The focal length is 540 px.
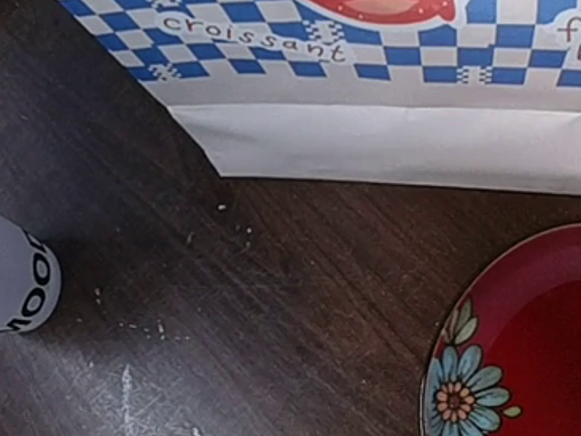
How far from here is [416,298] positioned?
258mm

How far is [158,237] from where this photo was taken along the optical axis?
30.3 cm

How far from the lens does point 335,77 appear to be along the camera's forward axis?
19.0cm

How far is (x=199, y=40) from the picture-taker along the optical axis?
179 mm

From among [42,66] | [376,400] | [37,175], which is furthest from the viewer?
[42,66]

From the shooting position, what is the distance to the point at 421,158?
23.9cm

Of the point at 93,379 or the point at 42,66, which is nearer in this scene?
the point at 93,379

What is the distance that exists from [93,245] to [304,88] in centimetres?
18.0

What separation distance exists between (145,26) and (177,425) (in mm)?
200

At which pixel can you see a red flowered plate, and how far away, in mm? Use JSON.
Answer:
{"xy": [575, 392], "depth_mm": 219}

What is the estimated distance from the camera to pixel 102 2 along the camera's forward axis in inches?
6.29

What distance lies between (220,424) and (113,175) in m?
0.165

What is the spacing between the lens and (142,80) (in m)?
0.213

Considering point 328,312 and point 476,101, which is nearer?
point 476,101

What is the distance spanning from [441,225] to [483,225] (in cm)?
2.1

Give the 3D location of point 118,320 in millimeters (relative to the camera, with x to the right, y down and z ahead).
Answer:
(-97, 59, 294)

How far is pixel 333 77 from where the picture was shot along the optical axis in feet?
0.624

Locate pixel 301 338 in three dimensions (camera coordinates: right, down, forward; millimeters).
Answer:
(6, 60, 266)
